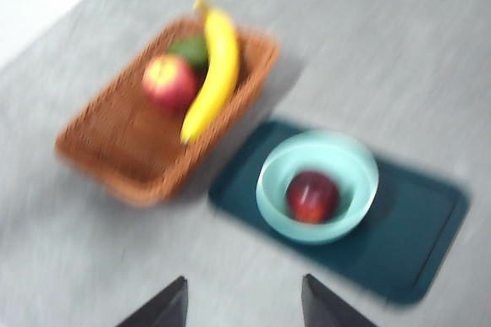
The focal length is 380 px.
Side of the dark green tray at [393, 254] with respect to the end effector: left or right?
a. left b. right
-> b
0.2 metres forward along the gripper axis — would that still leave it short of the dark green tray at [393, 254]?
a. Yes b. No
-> a
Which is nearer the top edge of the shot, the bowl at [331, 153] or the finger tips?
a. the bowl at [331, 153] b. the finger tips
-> a
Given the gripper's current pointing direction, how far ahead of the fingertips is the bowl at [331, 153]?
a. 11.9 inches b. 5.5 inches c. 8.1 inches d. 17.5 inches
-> a
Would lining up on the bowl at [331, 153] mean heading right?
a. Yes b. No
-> a
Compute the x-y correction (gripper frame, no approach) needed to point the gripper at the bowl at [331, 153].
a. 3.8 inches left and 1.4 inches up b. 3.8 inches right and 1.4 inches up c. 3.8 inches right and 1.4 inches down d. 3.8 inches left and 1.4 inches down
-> c
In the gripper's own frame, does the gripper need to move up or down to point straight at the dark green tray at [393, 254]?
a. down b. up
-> a
